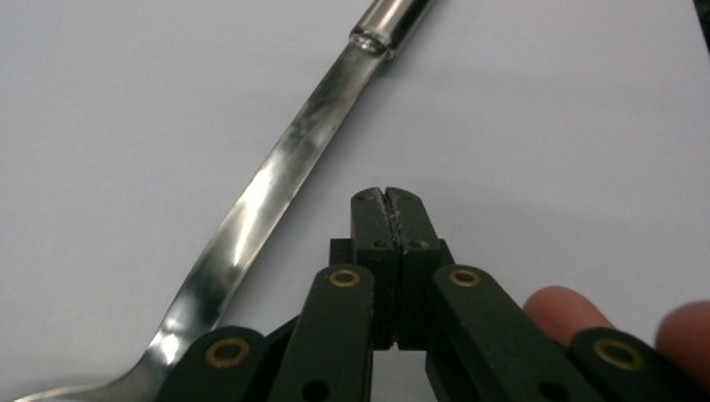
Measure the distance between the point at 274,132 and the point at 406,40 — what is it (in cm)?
6.7

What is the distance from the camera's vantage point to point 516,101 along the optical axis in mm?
148

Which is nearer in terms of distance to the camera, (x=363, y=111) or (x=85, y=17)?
(x=363, y=111)

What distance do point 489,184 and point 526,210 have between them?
16mm

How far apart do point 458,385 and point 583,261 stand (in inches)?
3.37

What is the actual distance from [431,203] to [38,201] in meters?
0.151

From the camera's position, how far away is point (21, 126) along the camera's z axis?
155 millimetres

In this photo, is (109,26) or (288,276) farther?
(109,26)

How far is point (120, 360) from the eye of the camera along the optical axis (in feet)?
0.392

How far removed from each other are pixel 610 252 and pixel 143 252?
16.3 cm

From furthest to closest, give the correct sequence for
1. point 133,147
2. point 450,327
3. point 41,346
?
point 133,147 > point 41,346 > point 450,327

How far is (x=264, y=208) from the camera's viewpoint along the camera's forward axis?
107 mm

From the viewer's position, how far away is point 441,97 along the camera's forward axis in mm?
150

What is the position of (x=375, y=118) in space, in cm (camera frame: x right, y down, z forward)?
(0.8, -3.3, 14.8)

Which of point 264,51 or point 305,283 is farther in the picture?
point 264,51

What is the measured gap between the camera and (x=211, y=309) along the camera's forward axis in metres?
0.095

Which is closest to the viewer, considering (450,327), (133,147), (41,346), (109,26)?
(450,327)

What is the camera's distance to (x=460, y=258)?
0.414 feet

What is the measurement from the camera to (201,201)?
139mm

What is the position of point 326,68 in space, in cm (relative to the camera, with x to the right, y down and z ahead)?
(-1.2, -5.7, 15.9)

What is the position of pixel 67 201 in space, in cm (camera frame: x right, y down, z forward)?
(-11.1, 0.0, 14.1)

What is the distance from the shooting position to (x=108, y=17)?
177 millimetres

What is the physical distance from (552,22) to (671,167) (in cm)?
7.7
